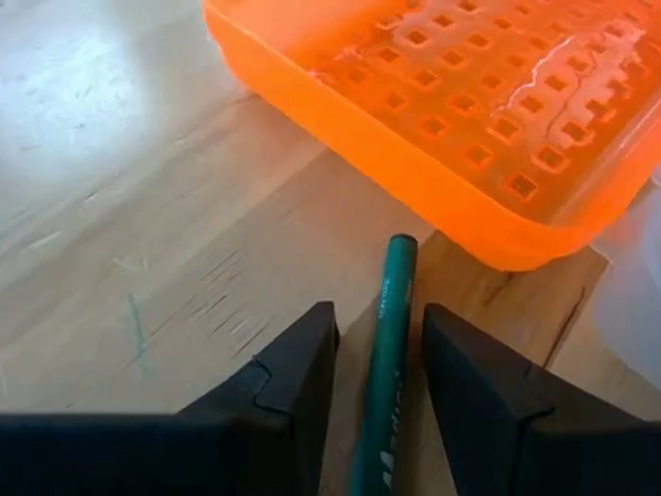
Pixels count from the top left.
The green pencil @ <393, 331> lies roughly 0.4 inches from the fingertips.
